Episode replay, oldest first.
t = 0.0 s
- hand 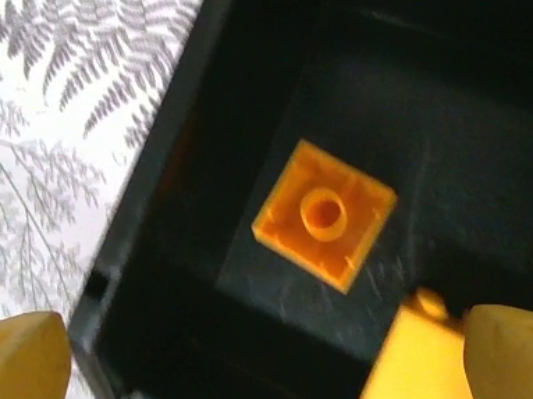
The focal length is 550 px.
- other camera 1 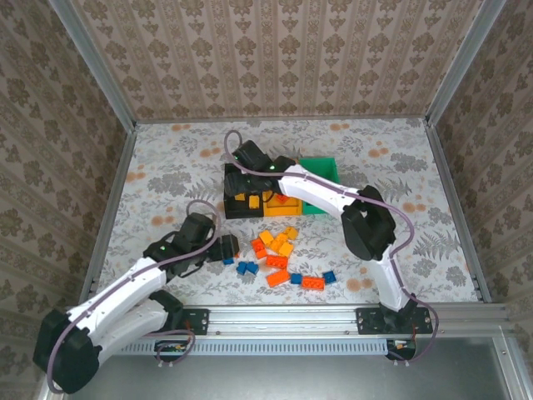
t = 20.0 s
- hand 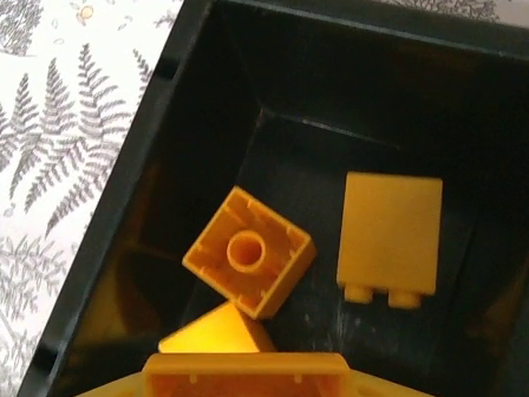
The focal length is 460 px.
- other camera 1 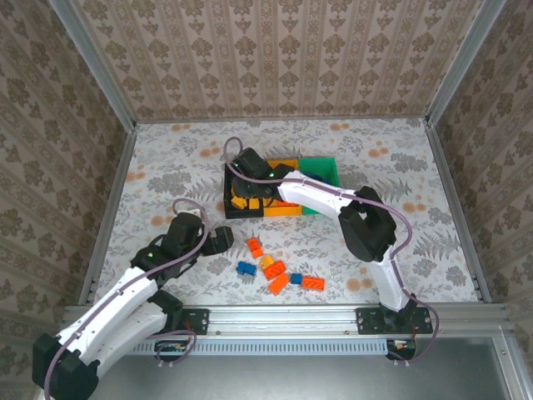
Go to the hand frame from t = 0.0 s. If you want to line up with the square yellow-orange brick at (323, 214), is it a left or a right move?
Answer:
Right.
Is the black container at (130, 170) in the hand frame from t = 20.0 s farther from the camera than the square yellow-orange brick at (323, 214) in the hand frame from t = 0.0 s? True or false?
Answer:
False.
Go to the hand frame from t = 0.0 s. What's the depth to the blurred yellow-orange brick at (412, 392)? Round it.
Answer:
Roughly 6 in.
